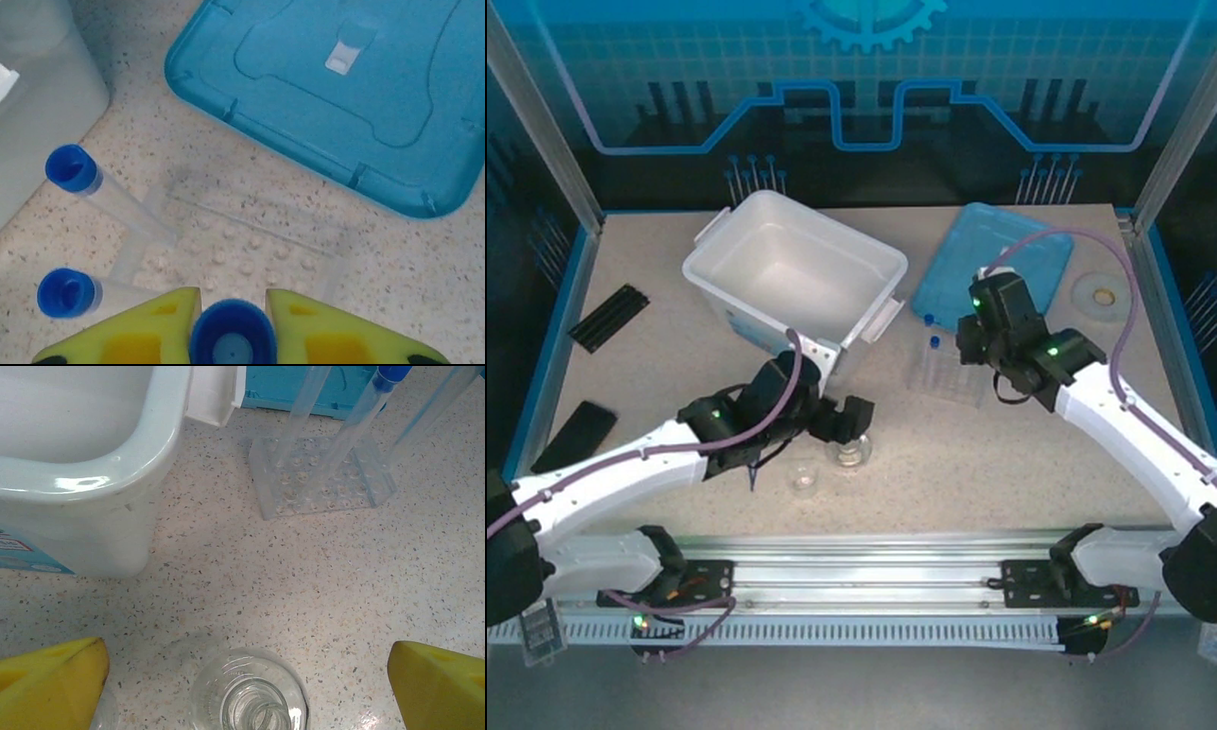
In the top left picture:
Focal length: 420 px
### Find the distance between point [93, 295] and the camera. Measure in cm. Use a full sentence.
Point [93, 295] is at a depth of 13.8 cm.

### Find the distance between point [307, 98] and the camera. Measure in cm. Use a full sentence.
Point [307, 98] is at a depth of 31.8 cm.

### Find the distance between point [453, 81] and the camera. Measure in cm. Use a full sentence.
Point [453, 81] is at a depth of 31.7 cm.

### Find the distance between point [412, 360] and the camera. Measure in cm. Use a full sentence.
Point [412, 360] is at a depth of 6.4 cm.

